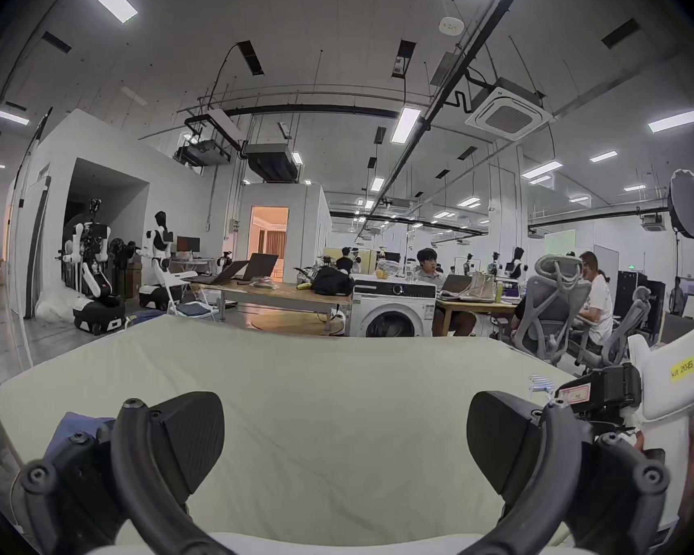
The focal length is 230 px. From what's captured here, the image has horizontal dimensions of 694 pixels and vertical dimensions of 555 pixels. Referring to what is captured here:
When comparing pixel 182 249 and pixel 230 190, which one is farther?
pixel 230 190

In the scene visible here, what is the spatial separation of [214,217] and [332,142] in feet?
15.63

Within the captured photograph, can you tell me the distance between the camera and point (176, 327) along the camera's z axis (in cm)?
91.7

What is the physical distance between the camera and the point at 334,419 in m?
0.49

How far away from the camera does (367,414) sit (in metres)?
0.52

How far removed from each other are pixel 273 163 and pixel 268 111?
1725mm

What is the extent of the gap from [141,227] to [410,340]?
514.2 cm

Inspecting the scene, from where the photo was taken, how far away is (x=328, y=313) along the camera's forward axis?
149.0 centimetres

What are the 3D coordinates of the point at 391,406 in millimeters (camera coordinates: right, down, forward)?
(122, 350, 559)

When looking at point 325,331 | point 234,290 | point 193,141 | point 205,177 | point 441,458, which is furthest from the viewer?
point 205,177

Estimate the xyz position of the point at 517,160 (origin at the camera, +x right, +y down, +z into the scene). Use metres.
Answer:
(5.362, -3.711, 5.415)

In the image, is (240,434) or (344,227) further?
(344,227)

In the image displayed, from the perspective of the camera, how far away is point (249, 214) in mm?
6130

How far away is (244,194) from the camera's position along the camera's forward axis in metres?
6.01

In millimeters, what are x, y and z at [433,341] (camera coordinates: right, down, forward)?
(485, 354, 1204)

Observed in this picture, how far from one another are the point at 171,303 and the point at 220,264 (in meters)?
1.89

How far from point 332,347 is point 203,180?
6359mm

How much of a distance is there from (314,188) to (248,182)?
201.9 cm

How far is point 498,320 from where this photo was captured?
1.58 meters

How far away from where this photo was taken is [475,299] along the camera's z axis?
155.2 centimetres

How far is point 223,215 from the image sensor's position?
18.043 feet

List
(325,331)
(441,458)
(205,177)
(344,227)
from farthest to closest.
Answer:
(344,227)
(205,177)
(325,331)
(441,458)

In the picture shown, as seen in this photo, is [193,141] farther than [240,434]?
Yes
